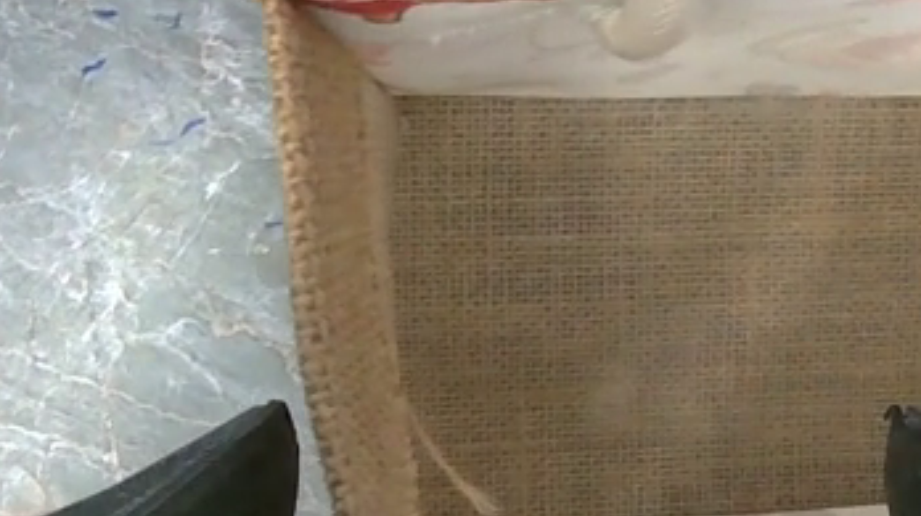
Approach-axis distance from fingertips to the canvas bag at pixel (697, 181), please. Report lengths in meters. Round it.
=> around 0.12 meters
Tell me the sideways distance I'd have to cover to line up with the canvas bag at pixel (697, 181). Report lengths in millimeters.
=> right: 28 millimeters
